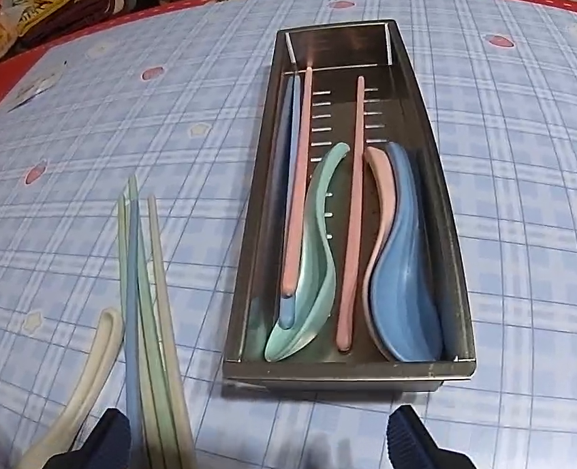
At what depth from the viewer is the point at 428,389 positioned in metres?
0.168

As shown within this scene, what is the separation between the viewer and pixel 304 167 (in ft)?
0.834

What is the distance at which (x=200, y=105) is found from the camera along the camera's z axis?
34.4 centimetres

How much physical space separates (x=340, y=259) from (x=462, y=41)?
275mm

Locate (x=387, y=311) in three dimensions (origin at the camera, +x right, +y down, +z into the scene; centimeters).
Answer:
(4.2, 3.1, 17.0)

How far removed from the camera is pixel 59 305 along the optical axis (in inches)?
9.57

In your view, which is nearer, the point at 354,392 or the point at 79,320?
the point at 354,392

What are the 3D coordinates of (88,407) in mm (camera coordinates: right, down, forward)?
(-109, 92, 195)

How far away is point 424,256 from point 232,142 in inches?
6.65

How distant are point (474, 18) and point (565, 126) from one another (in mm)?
190

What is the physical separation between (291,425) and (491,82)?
29.6 centimetres

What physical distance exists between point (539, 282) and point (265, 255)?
5.67 inches

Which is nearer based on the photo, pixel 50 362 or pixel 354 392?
pixel 354 392

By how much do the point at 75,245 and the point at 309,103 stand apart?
198 mm

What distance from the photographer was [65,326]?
0.232 meters

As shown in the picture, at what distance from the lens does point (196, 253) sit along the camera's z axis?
0.803 feet

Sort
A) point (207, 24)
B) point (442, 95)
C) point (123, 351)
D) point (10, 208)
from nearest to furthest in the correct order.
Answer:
point (123, 351), point (442, 95), point (10, 208), point (207, 24)

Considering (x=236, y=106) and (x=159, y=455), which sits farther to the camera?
(x=236, y=106)

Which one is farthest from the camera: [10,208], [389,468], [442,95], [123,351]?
[10,208]

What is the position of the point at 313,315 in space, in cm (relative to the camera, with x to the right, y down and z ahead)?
(1.0, 3.4, 17.4)

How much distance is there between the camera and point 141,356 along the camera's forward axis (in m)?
0.205

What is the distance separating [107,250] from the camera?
262mm

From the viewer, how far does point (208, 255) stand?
24.2 cm
